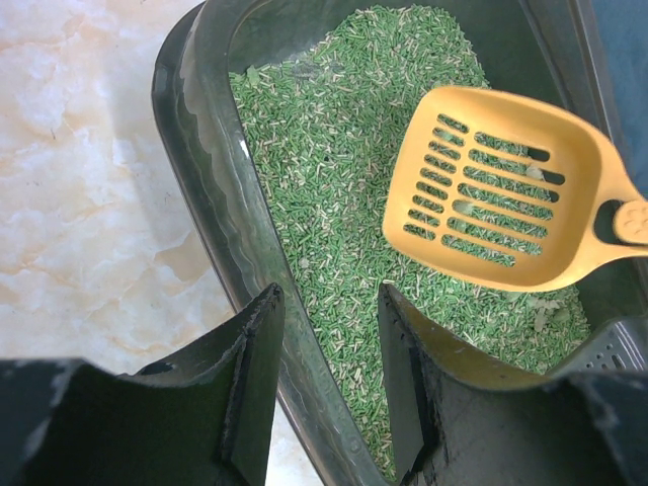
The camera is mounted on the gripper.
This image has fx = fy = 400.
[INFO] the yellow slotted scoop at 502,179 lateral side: right
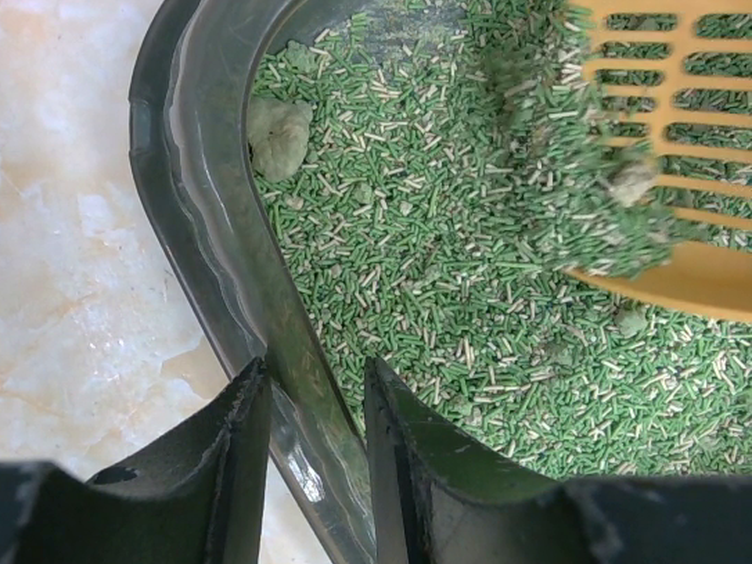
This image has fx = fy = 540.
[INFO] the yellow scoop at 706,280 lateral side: right
